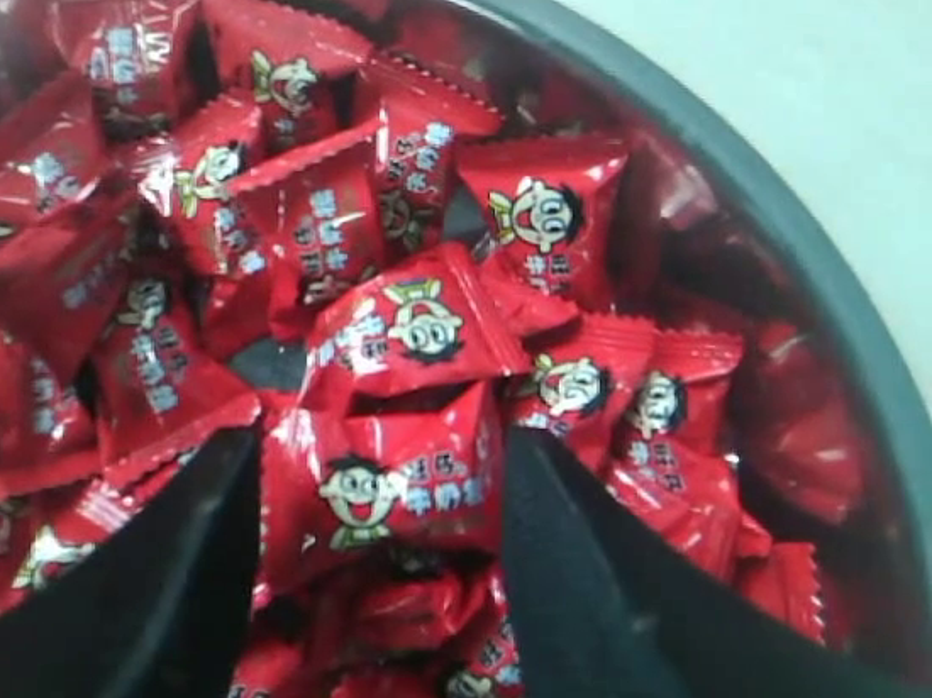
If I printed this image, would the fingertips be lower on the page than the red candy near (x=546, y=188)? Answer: Yep.
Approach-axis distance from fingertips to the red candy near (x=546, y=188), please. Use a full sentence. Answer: Depth-wise, along the approach, the red candy near (x=546, y=188) lies in front of the fingers by 44 mm.
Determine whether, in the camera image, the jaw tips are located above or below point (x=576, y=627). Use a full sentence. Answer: The jaw tips appear above point (x=576, y=627) in the camera image.
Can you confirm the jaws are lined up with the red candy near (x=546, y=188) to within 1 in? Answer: Nope
